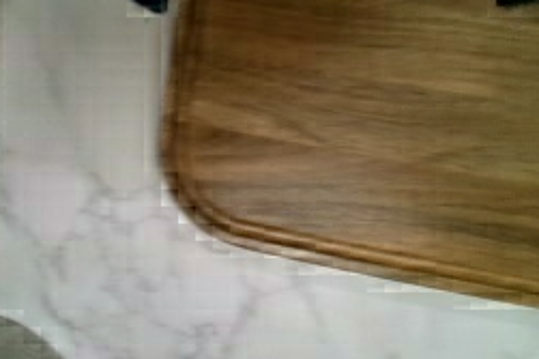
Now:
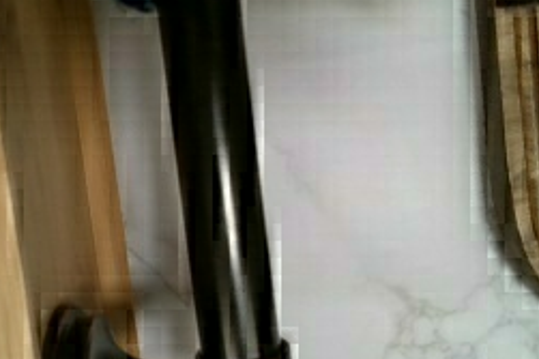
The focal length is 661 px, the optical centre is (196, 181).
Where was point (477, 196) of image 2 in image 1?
[156, 129]
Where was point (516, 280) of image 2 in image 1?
[167, 189]
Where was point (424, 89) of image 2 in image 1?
[140, 54]
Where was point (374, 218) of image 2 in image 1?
[91, 127]
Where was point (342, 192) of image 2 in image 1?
[76, 105]
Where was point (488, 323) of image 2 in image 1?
[144, 212]
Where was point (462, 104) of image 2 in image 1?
[160, 70]
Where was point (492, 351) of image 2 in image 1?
[142, 231]
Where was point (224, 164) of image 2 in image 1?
out of view
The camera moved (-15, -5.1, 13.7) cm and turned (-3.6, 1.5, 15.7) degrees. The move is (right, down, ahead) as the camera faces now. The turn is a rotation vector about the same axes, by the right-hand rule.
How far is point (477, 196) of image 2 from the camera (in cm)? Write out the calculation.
Match in image 1: (156, 129)
Lens distortion: small
Corrected for the turn = (156, 129) rotated by (3.6, -1.5, -15.7) degrees = (120, 103)
Disparity in x = 120 - 477 = -357 px
Pixels from centre = 120 - 196 = -76 px
Depth = (focal length * move right - pixels from centre * move ahead) / disparity = (661 * (-15) - (-76) * 13.7) / (-357) = (-9915 - (-1041.2)) / (-357) = -8873.8 / (-357) = 24.9 cm
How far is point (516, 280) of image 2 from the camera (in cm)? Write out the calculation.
Match in image 1: (167, 189)
Lens distortion: small
Corrected for the turn = (167, 189) rotated by (3.6, -1.5, -15.7) degrees = (147, 158)
Disparity in x = 147 - 516 = -369 px
Pixels from centre = 147 - 196 = -49 px
Depth = (focal length * move right - pixels from centre * move ahead) / disparity = (661 * (-15) - (-49) * 13.7) / (-369) = (-9915 - (-671.3)) / (-369) = -9243.7 / (-369) = 25.1 cm
